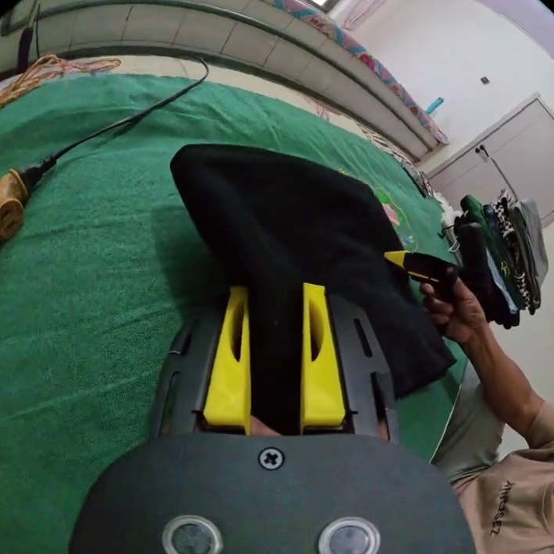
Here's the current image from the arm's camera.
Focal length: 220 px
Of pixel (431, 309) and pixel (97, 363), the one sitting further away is pixel (431, 309).
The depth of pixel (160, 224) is 18.8 cm.
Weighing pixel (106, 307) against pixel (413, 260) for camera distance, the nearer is pixel (106, 307).
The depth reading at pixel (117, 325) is 13.5 cm.
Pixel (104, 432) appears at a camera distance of 9.8 cm.
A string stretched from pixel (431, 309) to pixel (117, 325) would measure 37.0 cm.
